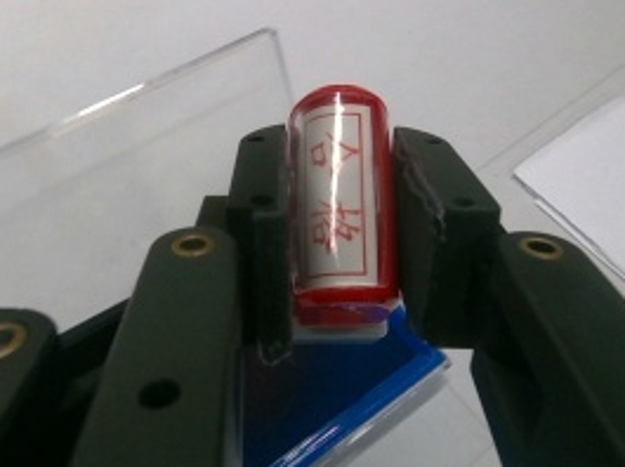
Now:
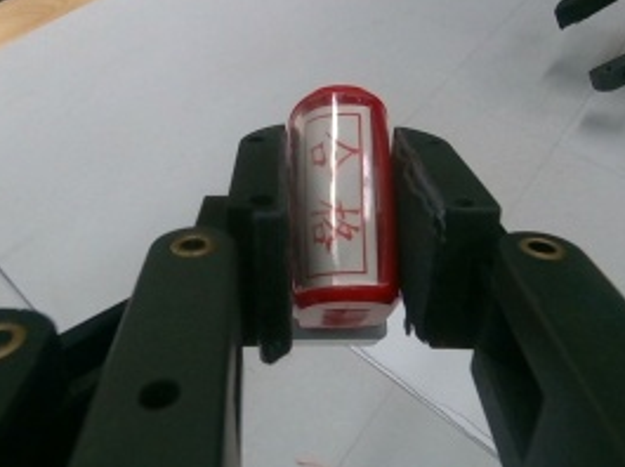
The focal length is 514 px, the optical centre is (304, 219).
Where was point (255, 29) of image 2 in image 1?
out of view
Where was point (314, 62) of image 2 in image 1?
out of view
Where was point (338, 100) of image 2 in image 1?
moved
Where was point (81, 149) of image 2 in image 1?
[307, 10]
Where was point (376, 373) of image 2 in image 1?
[619, 284]
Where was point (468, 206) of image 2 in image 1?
on the gripper
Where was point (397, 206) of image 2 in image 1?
on the gripper
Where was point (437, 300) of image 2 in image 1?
on the gripper
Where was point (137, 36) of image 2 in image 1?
out of view
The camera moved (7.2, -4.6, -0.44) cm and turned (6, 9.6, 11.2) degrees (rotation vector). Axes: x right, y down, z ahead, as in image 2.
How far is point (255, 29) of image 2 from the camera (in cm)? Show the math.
In image 1: out of view, so can't triangulate
Depth by eye ~ 42.5 cm
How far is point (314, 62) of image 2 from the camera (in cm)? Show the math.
In image 1: out of view, so can't triangulate
Depth by eye ~ 39.8 cm
